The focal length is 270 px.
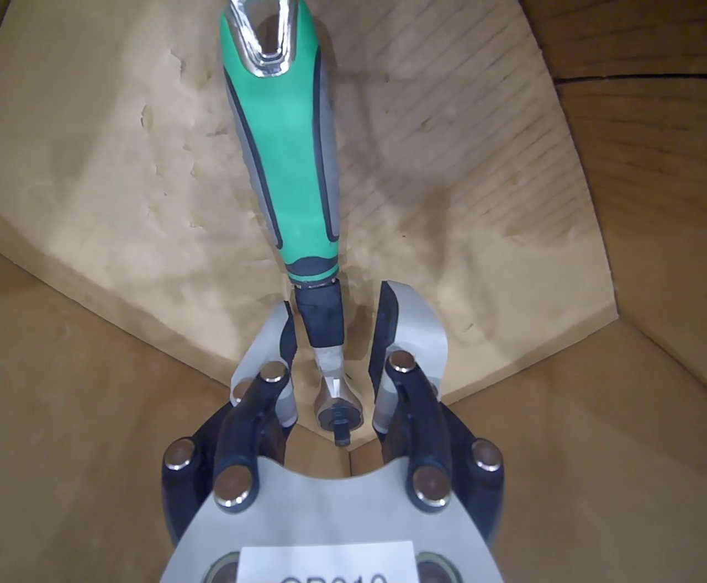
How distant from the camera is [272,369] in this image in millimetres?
86

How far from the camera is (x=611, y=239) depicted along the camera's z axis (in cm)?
12.3

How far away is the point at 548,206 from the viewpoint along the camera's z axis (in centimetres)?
12.0

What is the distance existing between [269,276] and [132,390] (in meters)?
0.091

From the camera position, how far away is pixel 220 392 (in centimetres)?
17.4

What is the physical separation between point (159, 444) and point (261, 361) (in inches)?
3.44

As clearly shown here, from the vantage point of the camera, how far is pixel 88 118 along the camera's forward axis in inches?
3.76

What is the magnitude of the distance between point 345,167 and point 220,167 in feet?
0.171

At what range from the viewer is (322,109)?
0.247 feet

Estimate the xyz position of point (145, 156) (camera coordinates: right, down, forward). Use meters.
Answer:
(-0.080, -0.058, 0.106)

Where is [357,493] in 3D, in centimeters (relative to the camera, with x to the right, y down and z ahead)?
(0.4, 4.5, 6.1)

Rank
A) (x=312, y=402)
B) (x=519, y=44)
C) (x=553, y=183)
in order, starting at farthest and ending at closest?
(x=312, y=402) > (x=553, y=183) > (x=519, y=44)

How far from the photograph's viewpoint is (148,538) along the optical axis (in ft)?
0.348

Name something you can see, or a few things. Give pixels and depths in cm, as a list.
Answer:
- green-handled ratchet wrench (287, 155): 7.9 cm

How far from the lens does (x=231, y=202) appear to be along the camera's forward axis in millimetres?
117

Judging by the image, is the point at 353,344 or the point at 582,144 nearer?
the point at 582,144

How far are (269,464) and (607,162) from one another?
158 mm
